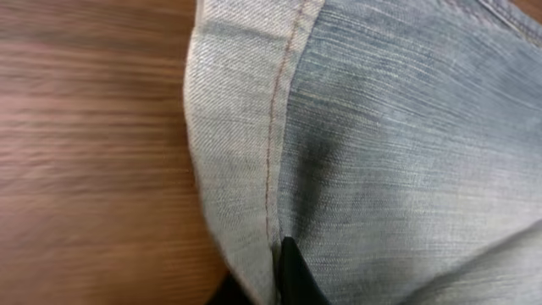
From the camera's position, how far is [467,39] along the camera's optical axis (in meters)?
0.150

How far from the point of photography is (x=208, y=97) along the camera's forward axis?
0.097m

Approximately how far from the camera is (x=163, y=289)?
9.0cm

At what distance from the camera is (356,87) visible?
0.393 feet

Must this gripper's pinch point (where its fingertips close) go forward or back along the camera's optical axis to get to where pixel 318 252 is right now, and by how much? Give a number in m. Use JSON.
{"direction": "forward", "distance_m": 0.022}

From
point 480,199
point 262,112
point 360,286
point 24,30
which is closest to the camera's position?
point 24,30

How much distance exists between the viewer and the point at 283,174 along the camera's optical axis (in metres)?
0.109

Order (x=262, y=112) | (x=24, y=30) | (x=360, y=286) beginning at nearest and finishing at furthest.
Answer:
(x=24, y=30) < (x=262, y=112) < (x=360, y=286)

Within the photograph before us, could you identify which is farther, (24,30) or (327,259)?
(327,259)

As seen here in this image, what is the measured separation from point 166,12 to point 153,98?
28 mm

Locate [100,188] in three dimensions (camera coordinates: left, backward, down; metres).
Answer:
(0.051, -0.082, 0.010)

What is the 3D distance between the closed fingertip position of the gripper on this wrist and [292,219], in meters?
0.020

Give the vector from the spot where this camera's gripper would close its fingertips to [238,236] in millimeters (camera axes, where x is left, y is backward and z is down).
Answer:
(11, -7, -3)

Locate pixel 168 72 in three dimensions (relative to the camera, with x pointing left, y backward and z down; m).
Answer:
(0.034, -0.090, -0.026)

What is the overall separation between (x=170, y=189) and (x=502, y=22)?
0.668ft

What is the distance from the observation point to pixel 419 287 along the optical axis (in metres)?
0.142

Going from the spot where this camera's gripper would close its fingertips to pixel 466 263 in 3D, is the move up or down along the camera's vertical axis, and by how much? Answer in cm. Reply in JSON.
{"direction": "down", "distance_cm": 3.0}

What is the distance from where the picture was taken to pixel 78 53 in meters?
0.078

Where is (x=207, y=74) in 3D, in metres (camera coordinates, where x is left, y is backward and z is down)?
(0.023, -0.096, -0.028)

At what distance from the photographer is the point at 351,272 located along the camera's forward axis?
0.409 ft

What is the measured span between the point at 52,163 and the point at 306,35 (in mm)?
97

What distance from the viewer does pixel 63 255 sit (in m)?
0.079

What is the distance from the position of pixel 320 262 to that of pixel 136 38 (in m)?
0.108

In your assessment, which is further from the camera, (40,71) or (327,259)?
(327,259)

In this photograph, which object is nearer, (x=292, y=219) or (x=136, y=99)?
(x=136, y=99)

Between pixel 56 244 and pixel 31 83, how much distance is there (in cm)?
4.5

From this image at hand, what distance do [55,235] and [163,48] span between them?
64mm
